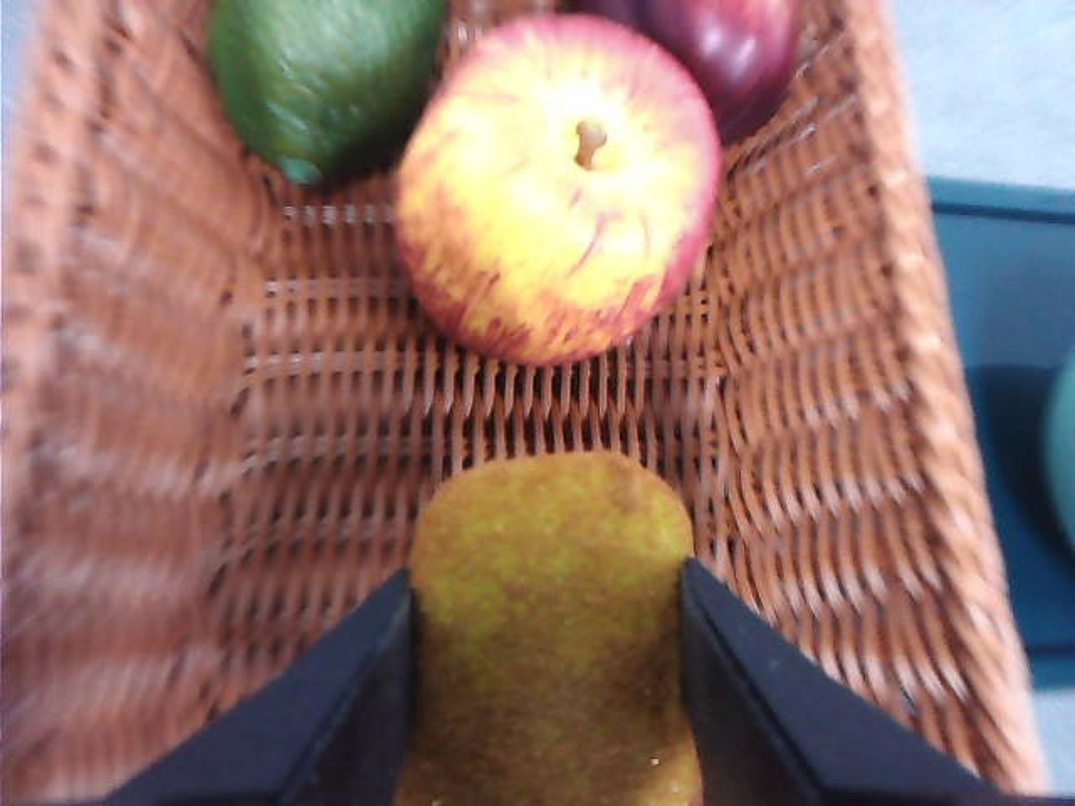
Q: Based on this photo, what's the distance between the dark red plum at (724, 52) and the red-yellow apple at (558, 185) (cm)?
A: Roughly 6.7 centimeters.
